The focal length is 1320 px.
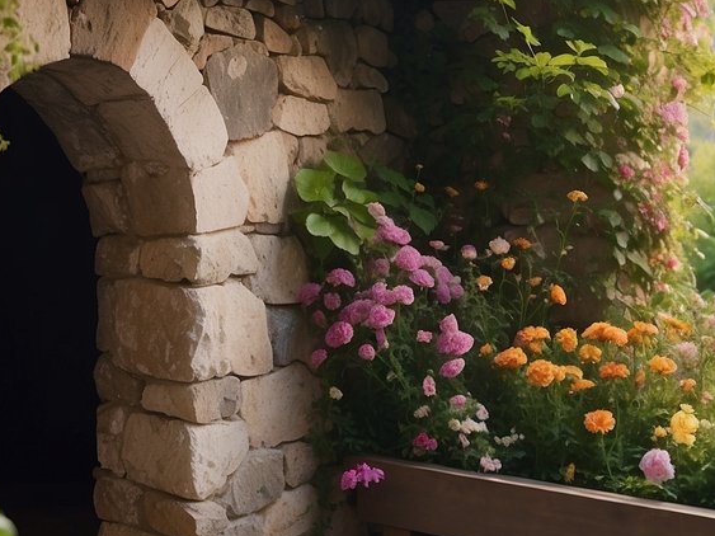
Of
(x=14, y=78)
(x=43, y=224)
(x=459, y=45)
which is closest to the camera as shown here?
(x=14, y=78)

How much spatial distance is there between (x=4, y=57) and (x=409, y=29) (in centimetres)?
193

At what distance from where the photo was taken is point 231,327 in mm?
4315

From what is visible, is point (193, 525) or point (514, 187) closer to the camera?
point (193, 525)

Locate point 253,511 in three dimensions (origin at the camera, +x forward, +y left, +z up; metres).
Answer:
(4.41, 0.35, -0.82)

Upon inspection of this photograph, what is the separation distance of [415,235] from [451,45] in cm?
75

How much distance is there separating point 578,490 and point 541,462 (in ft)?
1.03

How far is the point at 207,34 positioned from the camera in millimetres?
4295

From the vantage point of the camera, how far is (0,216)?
7.40 m

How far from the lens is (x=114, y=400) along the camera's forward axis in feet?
14.6

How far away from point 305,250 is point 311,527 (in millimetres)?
976

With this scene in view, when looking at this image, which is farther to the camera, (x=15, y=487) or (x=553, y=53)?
(x=15, y=487)

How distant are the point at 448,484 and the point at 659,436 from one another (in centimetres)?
73

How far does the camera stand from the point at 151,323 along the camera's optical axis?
430 centimetres

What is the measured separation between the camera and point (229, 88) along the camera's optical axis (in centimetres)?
433

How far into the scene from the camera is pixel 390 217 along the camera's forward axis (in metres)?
4.78

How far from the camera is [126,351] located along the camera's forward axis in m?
4.39

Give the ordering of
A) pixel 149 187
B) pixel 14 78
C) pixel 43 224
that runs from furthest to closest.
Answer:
pixel 43 224 > pixel 149 187 > pixel 14 78

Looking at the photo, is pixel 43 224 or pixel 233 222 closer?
pixel 233 222

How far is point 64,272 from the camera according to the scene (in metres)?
7.51

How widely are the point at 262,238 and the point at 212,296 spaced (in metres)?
0.33

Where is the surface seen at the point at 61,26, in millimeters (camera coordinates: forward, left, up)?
(3808, 830, 678)

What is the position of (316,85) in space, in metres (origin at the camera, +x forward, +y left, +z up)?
(4.69, 0.14, 0.64)
